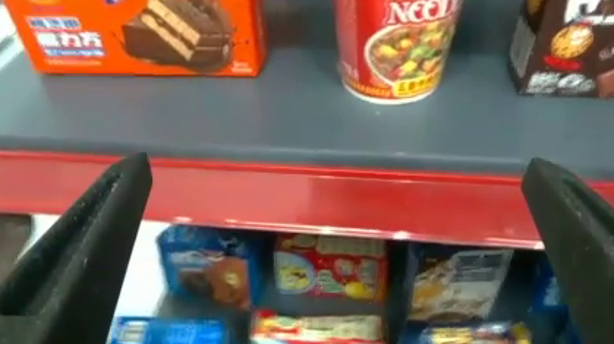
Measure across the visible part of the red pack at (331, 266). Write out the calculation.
Actual span ~ 15.9 cm
Endpoints: (274, 261), (386, 271)
Apparent span = sqrt((386 - 274)**2 + (271 - 261)**2) = 112 px
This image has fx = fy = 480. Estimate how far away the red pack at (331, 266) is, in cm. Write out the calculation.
Depth = focal length * actual span / apparent span = 480 * 15.9 / 112 = 68.1 cm
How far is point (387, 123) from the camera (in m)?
0.298
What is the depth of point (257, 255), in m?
0.685
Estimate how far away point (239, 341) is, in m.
0.663
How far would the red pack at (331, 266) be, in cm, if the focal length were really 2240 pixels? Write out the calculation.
Depth = focal length * actual span / apparent span = 2240 * 15.9 / 112 = 318.0 cm
